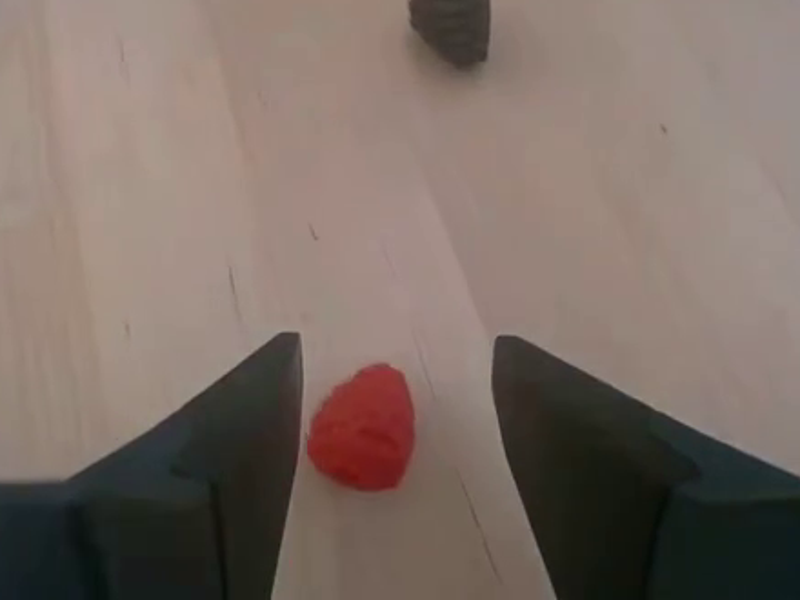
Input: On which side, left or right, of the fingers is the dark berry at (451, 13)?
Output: right
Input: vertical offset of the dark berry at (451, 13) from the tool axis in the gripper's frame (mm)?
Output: up 65 mm
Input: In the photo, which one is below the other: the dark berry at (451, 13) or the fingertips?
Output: the fingertips
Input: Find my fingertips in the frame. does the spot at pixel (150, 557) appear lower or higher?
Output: lower
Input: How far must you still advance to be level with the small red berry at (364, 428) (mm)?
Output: 9 mm
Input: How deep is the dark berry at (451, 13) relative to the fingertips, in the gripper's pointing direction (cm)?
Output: 8.5 cm
